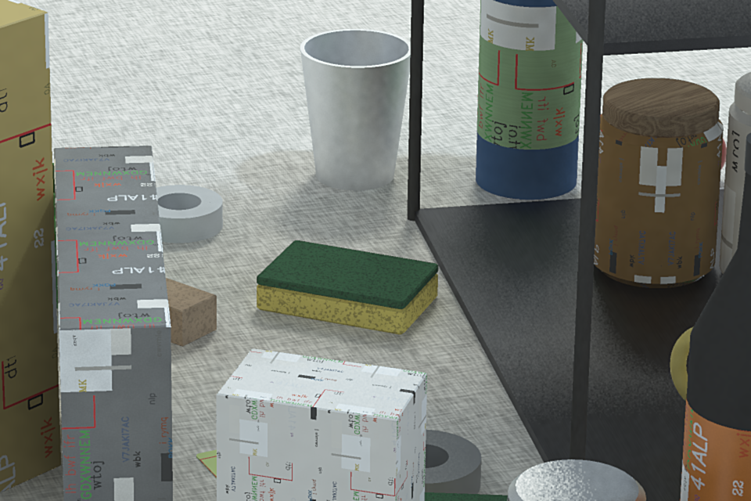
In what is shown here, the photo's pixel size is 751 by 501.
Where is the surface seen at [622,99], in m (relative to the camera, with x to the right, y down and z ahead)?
(0.168, -0.103, 2.185)

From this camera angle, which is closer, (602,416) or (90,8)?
(602,416)

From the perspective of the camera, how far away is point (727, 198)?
7.194 ft

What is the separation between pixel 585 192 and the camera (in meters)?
1.82

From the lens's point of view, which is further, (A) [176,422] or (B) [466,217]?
(B) [466,217]

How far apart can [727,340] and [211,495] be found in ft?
1.29

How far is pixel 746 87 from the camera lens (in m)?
2.17

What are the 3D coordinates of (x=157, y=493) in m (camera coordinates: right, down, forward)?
(-0.120, 0.134, 1.764)

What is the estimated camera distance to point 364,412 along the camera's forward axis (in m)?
1.68

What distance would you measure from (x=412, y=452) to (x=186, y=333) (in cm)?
43.9

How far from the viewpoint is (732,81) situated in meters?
2.60

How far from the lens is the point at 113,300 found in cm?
175.3

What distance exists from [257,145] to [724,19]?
69.1 centimetres

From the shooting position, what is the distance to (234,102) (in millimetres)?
2543

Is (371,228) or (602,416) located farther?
(371,228)

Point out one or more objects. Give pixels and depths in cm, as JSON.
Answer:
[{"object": "cup", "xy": [355, 104], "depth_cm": 234.2}]

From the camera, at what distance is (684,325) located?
2.15m

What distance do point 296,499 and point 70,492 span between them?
135mm
